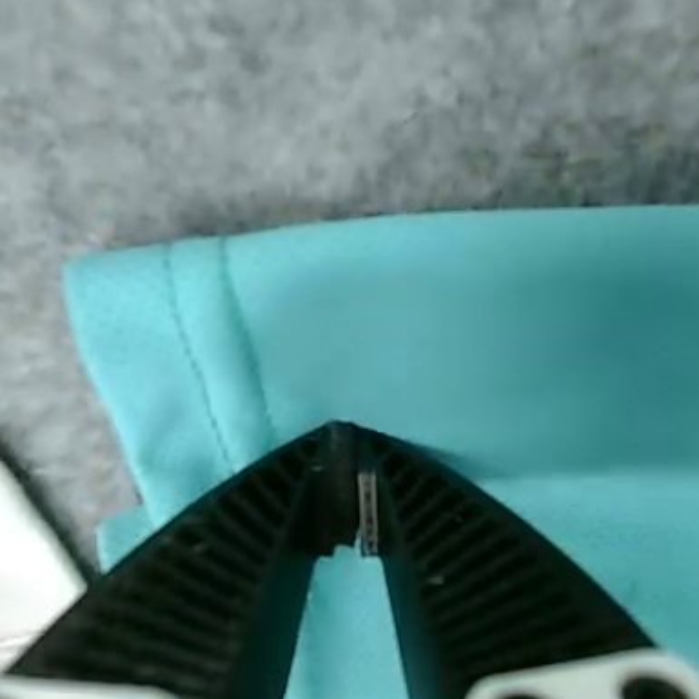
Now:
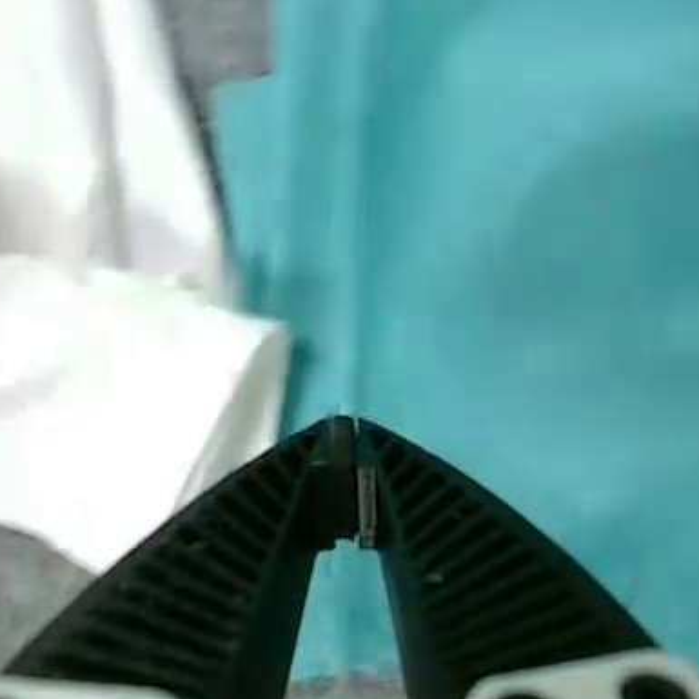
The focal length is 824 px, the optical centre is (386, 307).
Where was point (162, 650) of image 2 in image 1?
on the gripper
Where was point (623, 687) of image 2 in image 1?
on the gripper
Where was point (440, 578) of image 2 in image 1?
on the gripper
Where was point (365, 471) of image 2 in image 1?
on the gripper
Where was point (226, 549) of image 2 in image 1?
on the gripper
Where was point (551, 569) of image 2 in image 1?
on the gripper
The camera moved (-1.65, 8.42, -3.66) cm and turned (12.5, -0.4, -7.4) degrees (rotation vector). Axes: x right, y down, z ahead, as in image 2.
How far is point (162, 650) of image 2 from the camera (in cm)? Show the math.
Match in image 1: it moves with the camera, so can't triangulate
Depth by eye: about 8.2 cm
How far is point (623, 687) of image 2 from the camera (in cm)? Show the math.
Match in image 1: it moves with the camera, so can't triangulate
Depth by eye: about 7.6 cm
